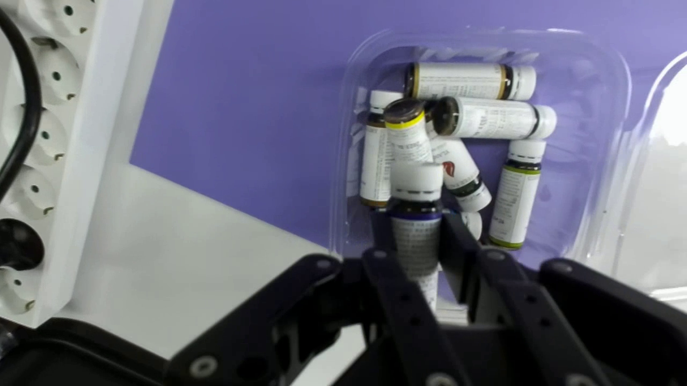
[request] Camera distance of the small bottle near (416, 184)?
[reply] 16.0cm
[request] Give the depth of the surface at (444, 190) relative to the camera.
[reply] 28.7cm
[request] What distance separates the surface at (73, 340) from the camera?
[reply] 35.5cm
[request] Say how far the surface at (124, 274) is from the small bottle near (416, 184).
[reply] 28.2cm
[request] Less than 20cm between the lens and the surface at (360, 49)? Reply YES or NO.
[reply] NO
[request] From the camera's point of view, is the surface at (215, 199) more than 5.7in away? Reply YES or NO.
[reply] YES
